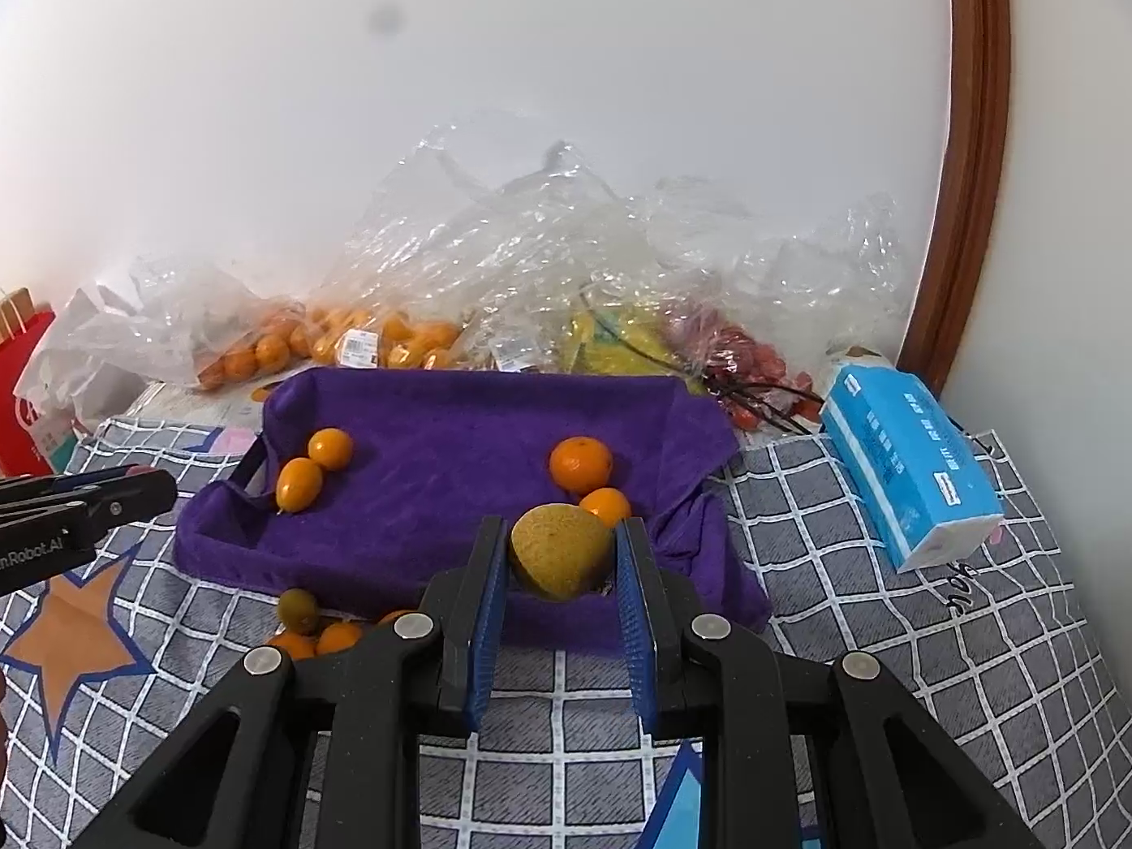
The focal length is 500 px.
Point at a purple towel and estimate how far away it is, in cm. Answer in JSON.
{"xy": [451, 451], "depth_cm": 37.5}
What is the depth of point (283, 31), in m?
0.36
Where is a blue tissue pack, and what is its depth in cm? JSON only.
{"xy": [933, 506], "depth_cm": 23.9}
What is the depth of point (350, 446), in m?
0.35
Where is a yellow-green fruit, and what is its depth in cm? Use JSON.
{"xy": [559, 542], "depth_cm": 11.0}
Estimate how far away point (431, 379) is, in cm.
40.6
